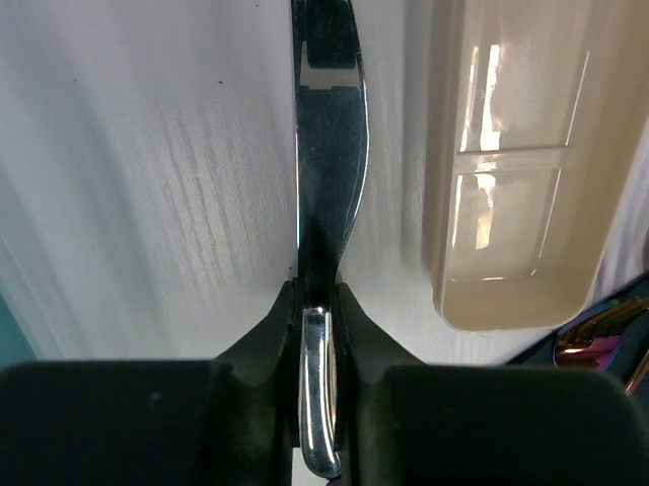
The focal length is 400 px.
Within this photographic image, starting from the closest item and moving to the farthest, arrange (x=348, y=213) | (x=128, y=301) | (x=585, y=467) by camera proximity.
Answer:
1. (x=585, y=467)
2. (x=348, y=213)
3. (x=128, y=301)

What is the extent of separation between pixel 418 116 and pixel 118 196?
10.1 cm

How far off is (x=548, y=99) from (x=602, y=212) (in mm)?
46

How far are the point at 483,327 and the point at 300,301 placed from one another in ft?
0.207

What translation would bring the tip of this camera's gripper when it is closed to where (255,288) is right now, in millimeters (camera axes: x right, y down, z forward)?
(-23, -2, 1)

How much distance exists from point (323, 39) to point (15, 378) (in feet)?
0.329

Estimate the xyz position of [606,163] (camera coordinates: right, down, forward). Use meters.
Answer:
(0.090, -0.026, 0.125)

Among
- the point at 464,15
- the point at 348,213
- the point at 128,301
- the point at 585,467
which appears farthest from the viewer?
the point at 128,301

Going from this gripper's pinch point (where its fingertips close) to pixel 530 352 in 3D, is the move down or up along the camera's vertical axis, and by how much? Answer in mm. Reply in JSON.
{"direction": "down", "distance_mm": 27}

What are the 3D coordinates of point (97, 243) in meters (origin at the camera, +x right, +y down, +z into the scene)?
(-0.082, -0.001, 0.142)

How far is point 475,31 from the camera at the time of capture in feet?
0.352

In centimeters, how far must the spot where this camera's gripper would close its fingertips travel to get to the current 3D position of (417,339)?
4.8

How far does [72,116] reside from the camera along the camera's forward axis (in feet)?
0.393

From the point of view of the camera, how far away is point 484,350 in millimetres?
166

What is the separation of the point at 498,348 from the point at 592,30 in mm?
117

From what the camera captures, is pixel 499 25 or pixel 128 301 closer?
pixel 499 25

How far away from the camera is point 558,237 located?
0.138 m

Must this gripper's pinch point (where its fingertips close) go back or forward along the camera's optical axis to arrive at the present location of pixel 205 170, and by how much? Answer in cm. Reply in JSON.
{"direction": "back", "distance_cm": 2.1}

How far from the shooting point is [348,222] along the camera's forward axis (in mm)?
131

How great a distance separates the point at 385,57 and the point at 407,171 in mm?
35

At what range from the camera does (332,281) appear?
0.467ft

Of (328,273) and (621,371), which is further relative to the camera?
(621,371)

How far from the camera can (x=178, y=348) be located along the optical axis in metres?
0.167

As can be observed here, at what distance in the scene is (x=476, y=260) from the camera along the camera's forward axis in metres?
0.143

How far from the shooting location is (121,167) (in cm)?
12.8

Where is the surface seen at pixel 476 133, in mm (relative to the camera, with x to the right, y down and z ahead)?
(46, -34, 121)

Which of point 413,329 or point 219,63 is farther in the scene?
point 413,329
